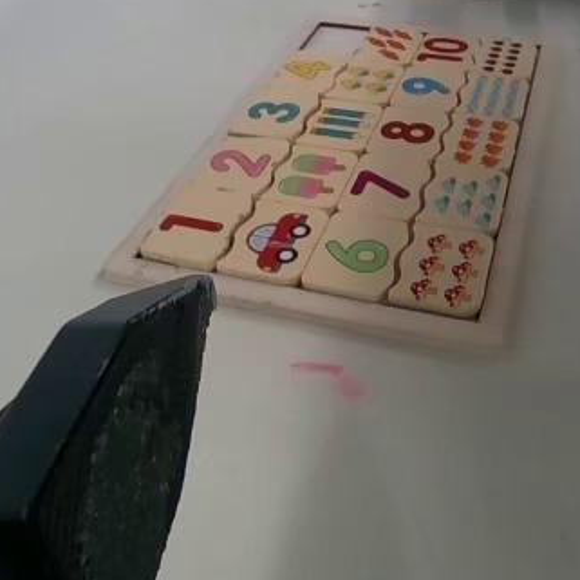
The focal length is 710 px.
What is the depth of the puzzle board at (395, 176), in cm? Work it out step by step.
Actual span: about 12.7 cm
Edge pixels: (206, 143), (530, 200)
Apparent span = sqrt((530 - 206)^2 + (200 - 143)^2) = 329 px
Depth = focal length * actual span / apparent span = 710 * 12.7 / 329 = 27.4 cm
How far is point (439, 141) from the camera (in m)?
0.279
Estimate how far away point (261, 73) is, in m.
0.327
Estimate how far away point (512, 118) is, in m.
0.291
